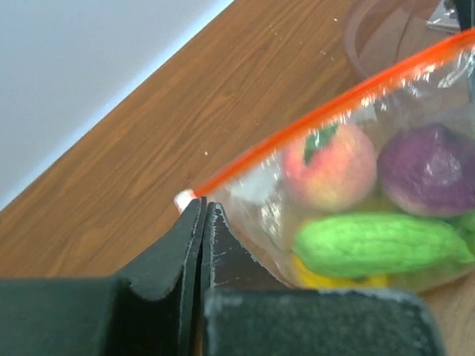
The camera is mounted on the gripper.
the green cucumber at <379, 243> side relative to gripper (left/right): Right.
the green cucumber at <379, 243> offset from the gripper tips along pointing direction: 1.6 in.
the red-orange zip strip at <327, 112> offset from the gripper tips along pointing direction: 3.3 in.
required lateral move for the red-orange zip strip at <327, 112>: Right.
